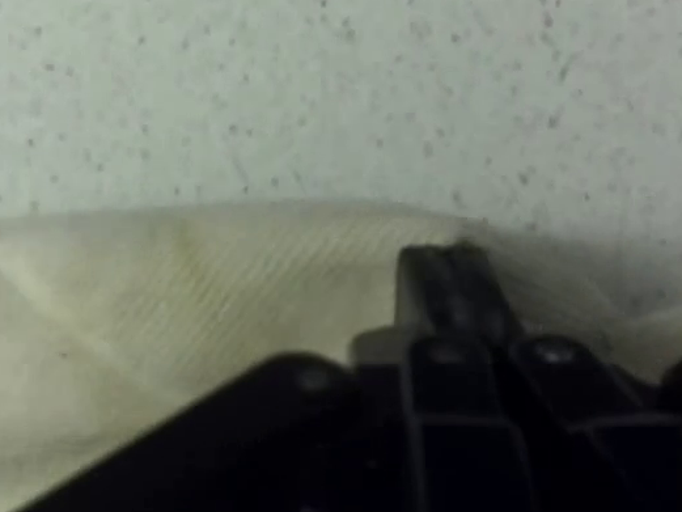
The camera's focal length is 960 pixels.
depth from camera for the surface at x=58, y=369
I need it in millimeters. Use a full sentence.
In camera coordinates, the surface at x=58, y=369 has a depth of 251 mm.
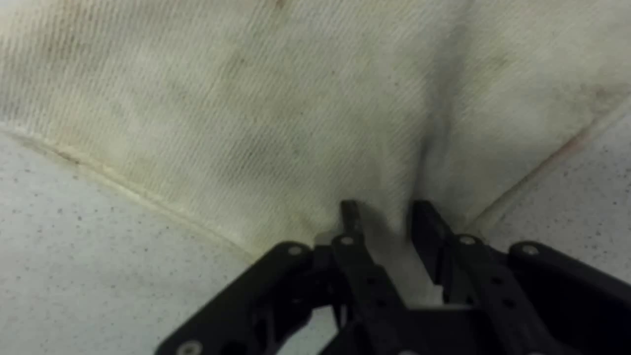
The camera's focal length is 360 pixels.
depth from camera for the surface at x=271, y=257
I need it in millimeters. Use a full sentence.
In camera coordinates, the surface at x=271, y=257 has a depth of 116 mm.
